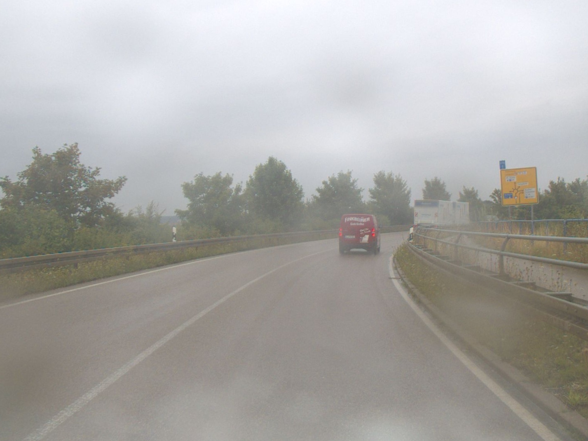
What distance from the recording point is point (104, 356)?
7594 millimetres

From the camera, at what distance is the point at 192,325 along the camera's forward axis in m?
9.98

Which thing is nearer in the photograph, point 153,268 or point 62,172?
point 153,268

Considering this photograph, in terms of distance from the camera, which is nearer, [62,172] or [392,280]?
[392,280]

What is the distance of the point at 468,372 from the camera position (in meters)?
6.85

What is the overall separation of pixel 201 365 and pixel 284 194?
49.9 metres

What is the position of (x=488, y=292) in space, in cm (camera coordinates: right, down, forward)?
(293, 103, 995)

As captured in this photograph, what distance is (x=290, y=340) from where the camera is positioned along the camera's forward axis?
8.70 metres

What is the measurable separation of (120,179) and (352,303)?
56.8 ft

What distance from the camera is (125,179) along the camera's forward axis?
1090 inches

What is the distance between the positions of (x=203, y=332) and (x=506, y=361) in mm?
4216

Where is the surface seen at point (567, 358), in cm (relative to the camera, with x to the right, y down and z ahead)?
(267, 128, 643)

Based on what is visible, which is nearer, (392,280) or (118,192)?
(392,280)

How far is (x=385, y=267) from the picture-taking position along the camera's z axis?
2358 cm

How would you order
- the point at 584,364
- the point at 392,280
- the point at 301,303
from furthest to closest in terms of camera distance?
the point at 392,280 > the point at 301,303 > the point at 584,364

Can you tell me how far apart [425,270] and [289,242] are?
2996 centimetres

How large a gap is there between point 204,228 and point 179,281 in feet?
77.1

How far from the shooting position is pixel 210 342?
8524mm

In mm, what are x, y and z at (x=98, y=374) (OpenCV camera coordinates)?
(-1945, 1463, 6688)

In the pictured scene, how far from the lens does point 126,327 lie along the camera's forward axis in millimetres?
9697

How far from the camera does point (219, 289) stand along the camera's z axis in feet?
49.8

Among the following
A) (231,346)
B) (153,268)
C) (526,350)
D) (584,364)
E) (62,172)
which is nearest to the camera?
(584,364)

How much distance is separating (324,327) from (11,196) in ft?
63.5
